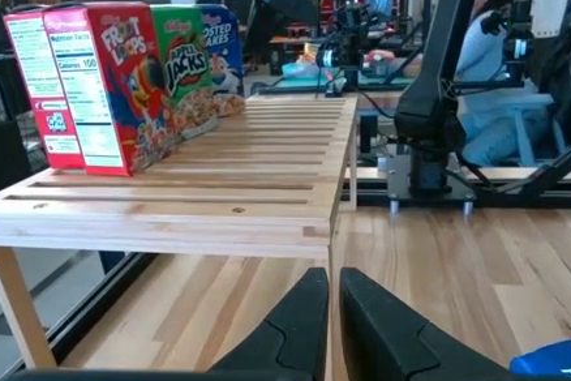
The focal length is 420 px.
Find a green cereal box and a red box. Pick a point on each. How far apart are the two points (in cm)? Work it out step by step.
Green cereal box: at (179, 20), depth ≈ 38.5 cm
Red box: at (25, 22), depth ≈ 30.0 cm
Gap across the image ≈ 9.6 cm
Depth gap = 38.5 - 30.0 = 8.5 cm
Straight-line distance = sqrt(gap across the image^2 + depth gap^2) = sqrt(9.6^2 + 8.5^2) = 12.8 cm
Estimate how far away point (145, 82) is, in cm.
33.5
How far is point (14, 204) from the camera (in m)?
0.291
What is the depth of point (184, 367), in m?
0.372
